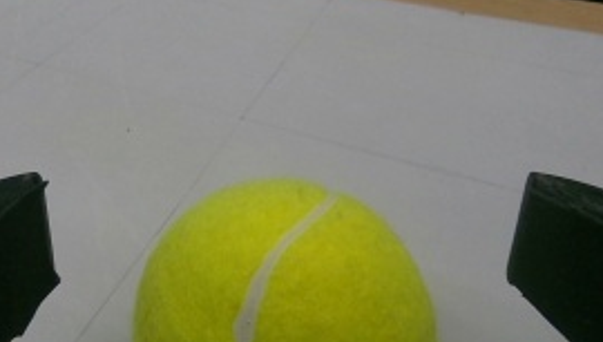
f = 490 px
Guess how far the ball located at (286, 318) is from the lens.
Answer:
0.081 m
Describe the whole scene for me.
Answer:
A bright yellow tennis ball with a pale curved seam sits on a whitish surface marked with faint lines. The dark fingers of a gripper show at the left and right edges, on either side of the ball. A brown strip runs along the top right, and the bottom of the ball is cut off by the frame.
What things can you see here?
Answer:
A tennis ball, two dark gripper fingers, a pale surface with thin lines on it, and a brown strip at the top right.
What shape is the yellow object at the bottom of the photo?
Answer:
Round
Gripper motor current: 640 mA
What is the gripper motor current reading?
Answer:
640 mA
